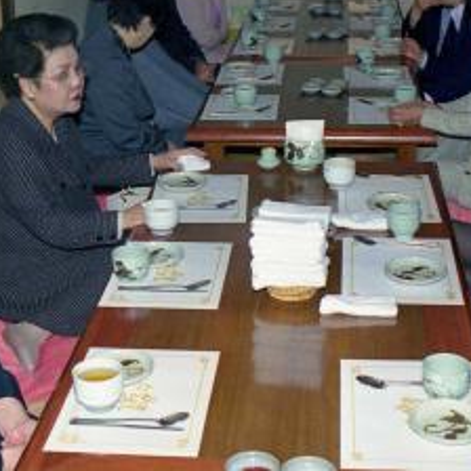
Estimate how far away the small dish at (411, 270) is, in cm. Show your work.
Edge pixels: (384, 270), (445, 270)
Actual size ≈ 13.5 cm
Apparent size = 445 − 384 = 61 px
Focal length ≈ 1060 px
Depth = focal length × actual size / apparent size = 1060 × 13.5 / 61 = 234.6 cm
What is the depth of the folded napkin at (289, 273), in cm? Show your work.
Edge pixels: (251, 275), (327, 275)
Actual size ≈ 16.0 cm
Apparent size = 327 − 251 = 76 px
Depth = focal length × actual size / apparent size = 1060 × 16.0 / 76 = 223.2 cm
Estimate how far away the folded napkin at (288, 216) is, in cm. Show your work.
Edge pixels: (257, 207), (330, 219)
Actual size ≈ 17.8 cm
Apparent size = √((330 − 257)² + (219 − 207)²) = 74 px
Depth = focal length × actual size / apparent size = 1060 × 17.8 / 74 = 255.0 cm
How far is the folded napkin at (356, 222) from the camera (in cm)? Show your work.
Edge pixels: (331, 222), (387, 222)
Actual size ≈ 14.0 cm
Apparent size = 387 − 331 = 56 px
Depth = focal length × actual size / apparent size = 1060 × 14.0 / 56 = 265.0 cm
